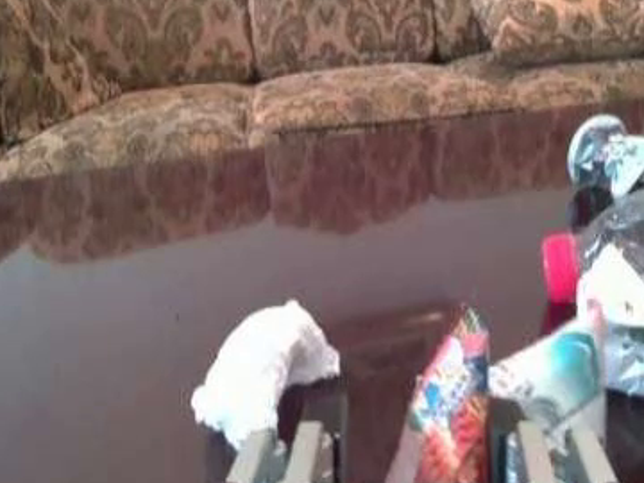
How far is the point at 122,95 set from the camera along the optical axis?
1551 mm

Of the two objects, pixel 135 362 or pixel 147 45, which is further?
pixel 147 45

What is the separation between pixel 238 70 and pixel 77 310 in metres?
1.287

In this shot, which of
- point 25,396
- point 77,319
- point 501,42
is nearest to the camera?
point 25,396

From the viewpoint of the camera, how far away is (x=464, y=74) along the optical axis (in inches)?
51.82

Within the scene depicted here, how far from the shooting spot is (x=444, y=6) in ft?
5.523

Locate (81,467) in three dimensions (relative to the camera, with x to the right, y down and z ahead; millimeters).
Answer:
(-113, 81, 287)

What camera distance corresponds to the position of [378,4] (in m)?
1.665

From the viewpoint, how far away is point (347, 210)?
54.4 centimetres

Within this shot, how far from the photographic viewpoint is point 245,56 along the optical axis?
1.658 metres

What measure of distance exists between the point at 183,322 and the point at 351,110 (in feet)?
2.630

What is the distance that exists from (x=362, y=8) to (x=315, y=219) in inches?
48.58

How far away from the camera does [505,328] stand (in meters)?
0.358

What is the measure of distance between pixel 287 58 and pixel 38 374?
1.372 meters

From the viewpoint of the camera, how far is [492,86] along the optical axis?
4.076 ft

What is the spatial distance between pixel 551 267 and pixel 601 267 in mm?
49

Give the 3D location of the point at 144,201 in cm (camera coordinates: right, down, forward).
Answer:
(-18.3, -3.2, 62.0)

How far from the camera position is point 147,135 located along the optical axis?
46.36 inches

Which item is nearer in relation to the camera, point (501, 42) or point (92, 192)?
point (92, 192)

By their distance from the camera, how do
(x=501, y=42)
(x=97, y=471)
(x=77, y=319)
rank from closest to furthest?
(x=97, y=471) < (x=77, y=319) < (x=501, y=42)

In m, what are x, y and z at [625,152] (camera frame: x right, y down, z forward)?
(0.260, -0.057, 0.478)
